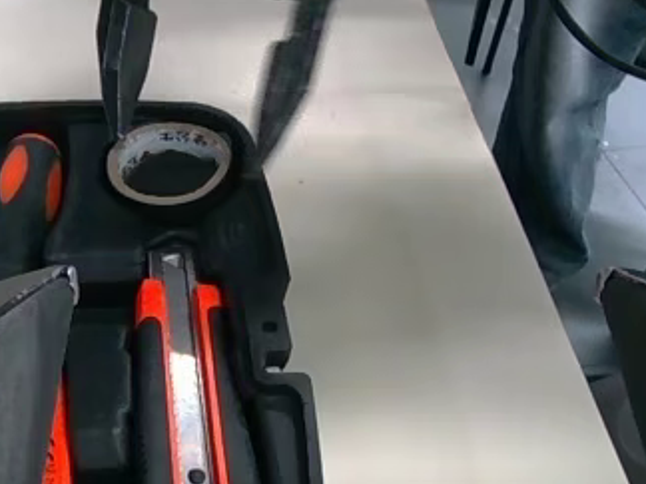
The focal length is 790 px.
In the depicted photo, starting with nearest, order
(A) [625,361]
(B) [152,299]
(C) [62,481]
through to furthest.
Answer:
(A) [625,361]
(C) [62,481]
(B) [152,299]

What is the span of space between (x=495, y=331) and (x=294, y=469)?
0.351 ft

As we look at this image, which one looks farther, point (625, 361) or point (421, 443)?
point (421, 443)

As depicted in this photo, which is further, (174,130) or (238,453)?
(174,130)

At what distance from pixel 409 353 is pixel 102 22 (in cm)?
16.4

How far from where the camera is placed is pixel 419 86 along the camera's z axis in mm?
408

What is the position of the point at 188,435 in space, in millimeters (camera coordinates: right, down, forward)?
(-40, 58, 233)

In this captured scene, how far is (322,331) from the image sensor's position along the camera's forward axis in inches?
11.46

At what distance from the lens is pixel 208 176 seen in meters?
0.309

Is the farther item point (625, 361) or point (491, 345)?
point (491, 345)

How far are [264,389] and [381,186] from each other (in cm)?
13.4

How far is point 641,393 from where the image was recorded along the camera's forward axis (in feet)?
0.312

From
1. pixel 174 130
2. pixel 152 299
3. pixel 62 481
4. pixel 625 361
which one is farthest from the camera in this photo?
pixel 174 130

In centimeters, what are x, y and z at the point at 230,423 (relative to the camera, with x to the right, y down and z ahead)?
(-2.9, 5.5, 24.0)

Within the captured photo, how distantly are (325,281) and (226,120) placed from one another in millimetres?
77

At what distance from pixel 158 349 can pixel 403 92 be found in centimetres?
20.9

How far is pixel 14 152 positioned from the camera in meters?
0.295

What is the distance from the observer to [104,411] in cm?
23.5

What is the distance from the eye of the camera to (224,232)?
292 mm

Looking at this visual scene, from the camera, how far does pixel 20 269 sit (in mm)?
263

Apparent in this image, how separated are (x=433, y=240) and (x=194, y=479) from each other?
15.3 centimetres

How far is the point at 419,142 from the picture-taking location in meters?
0.377

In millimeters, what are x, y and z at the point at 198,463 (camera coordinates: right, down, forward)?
(-37, 65, 228)
